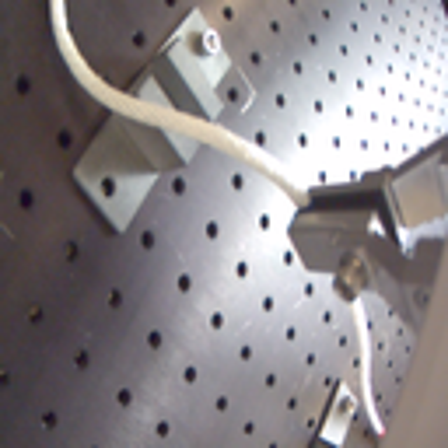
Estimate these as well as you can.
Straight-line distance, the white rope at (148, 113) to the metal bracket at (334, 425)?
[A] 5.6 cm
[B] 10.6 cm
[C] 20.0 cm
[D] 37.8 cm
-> [C]
